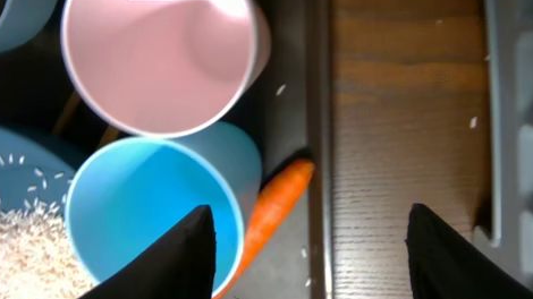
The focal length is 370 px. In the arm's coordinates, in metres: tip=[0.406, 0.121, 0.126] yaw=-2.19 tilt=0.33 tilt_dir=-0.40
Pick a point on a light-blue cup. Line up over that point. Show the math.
Light-blue cup: pixel (153, 216)
Going straight down, the gripper lands at: (331, 136)
Gap right in the picture ≈ -0.091 m
Gap up in the picture ≈ -0.036 m
Picture right, in the arm's axes = (cos(yaw), sin(yaw)) = (cos(-2.19), sin(-2.19)) = (-0.580, -0.814)
Picture up, in the arm's axes = (-sin(yaw), cos(yaw)) = (0.814, -0.580)
Move = gap right * picture right + gap up * picture up = -0.091 * (-0.580, -0.814) + (-0.036) * (0.814, -0.580) = (0.023, 0.095) m
Goal = tip + move = (0.406, 0.121) + (0.023, 0.095) = (0.429, 0.216) m
Length of the move = sqrt(0.023^2 + 0.095^2) = 0.098 m
Lined up before the move (within 0.02 m)? 0.098 >= 0.02, so no
